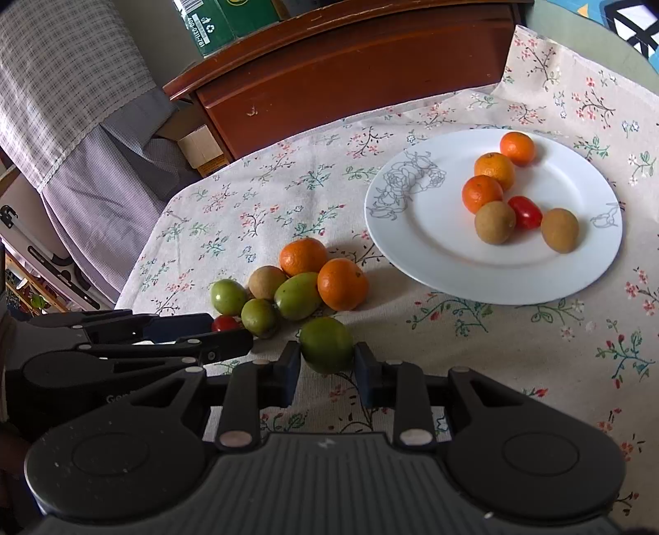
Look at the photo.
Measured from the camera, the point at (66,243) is 0.52 meters away.
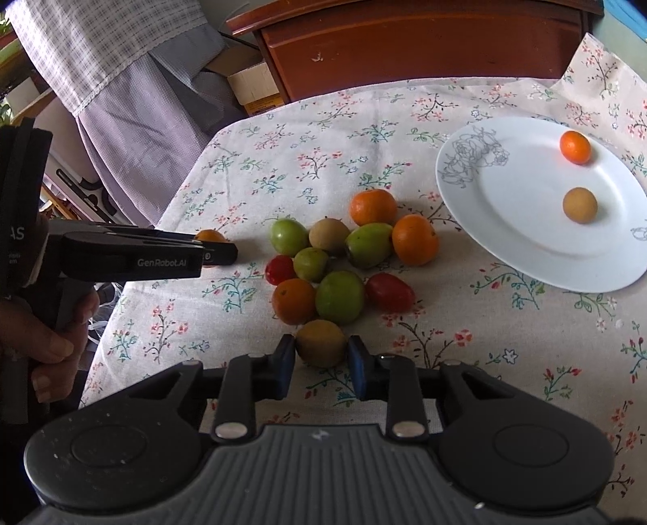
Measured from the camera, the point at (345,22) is 0.27 meters away.
